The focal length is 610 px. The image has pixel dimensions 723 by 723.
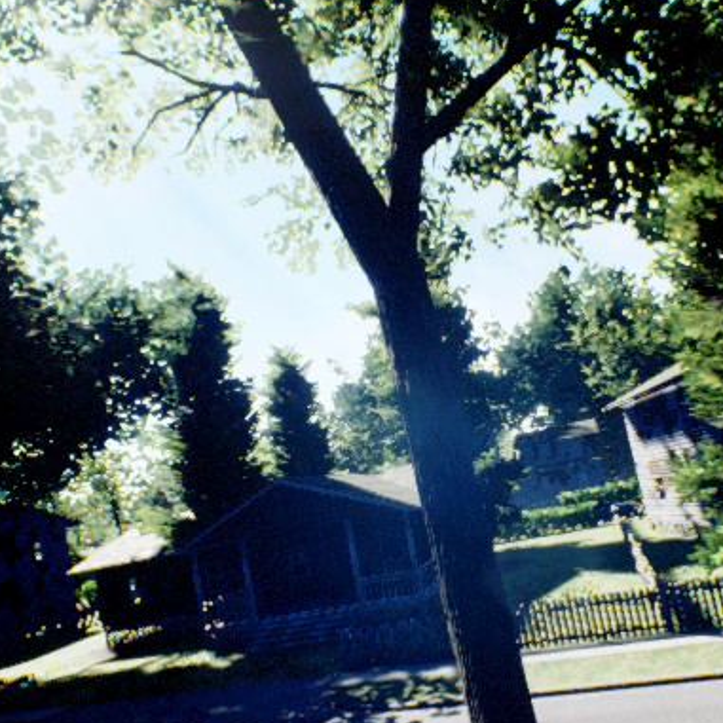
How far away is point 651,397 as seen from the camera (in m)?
32.4

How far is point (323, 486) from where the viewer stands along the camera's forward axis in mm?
24802

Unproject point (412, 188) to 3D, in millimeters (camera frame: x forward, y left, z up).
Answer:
(4782, -413, 1276)

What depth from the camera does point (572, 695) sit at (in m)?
12.1

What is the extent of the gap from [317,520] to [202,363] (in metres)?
15.0

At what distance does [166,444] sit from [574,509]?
98.3ft

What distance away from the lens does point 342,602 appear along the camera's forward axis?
25511 millimetres

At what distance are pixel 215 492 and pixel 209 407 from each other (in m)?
4.91

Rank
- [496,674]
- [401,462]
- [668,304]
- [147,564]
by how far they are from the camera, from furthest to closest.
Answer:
1. [668,304]
2. [401,462]
3. [147,564]
4. [496,674]

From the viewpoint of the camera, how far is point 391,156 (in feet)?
16.3

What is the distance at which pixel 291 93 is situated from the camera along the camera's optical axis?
4672 mm

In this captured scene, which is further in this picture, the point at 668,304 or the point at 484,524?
the point at 668,304

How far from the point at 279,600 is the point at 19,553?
84.3ft

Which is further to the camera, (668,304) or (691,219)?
(668,304)

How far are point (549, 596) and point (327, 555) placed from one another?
38.3 ft

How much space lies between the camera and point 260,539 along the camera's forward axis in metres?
31.2

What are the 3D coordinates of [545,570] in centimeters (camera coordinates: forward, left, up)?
(2891, -933, -1060)

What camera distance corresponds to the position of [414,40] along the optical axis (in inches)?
217

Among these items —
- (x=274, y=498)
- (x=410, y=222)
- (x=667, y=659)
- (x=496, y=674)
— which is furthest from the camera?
(x=274, y=498)

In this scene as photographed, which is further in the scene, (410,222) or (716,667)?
(716,667)

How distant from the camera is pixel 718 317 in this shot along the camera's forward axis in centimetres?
1594

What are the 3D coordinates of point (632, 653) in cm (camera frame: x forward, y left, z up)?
(1356, -662, -714)

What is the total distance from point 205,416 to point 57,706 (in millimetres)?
16253
